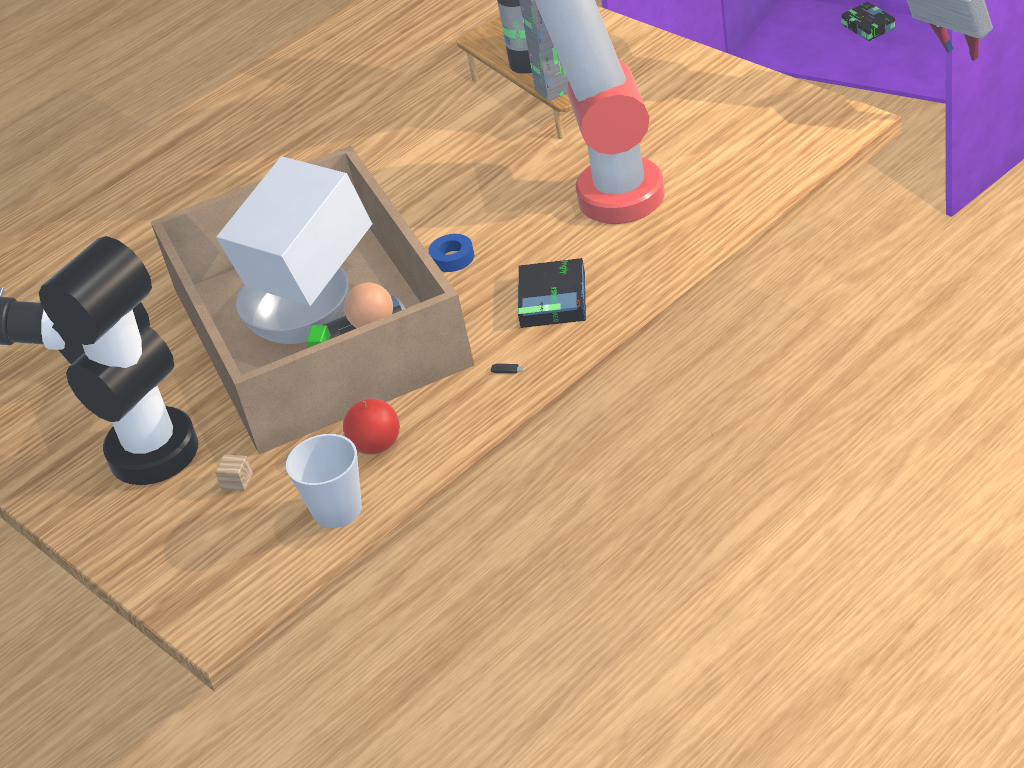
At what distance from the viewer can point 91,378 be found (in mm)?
2205

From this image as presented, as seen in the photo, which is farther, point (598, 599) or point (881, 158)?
point (881, 158)

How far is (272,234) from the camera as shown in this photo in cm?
234.7

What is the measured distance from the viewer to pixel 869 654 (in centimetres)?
274.6

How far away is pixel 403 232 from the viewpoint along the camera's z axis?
241.8cm

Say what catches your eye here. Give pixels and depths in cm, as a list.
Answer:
- cup (327,478): 222.8 cm
- ball (367,304): 232.0 cm

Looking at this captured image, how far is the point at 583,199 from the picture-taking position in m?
2.559

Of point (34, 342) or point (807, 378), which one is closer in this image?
point (34, 342)

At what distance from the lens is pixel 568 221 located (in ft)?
8.464

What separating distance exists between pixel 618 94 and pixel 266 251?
1.673 ft

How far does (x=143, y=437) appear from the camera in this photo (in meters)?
2.286

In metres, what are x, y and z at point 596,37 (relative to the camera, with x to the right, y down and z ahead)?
(0.110, -0.451, 2.390)

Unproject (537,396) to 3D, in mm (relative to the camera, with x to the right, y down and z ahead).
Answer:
(32, 16, 2318)

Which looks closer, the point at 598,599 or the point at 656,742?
the point at 656,742

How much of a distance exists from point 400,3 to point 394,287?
77.7 centimetres

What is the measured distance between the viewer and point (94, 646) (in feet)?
9.868

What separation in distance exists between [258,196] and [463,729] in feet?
2.902

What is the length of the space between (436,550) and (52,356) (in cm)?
78.6
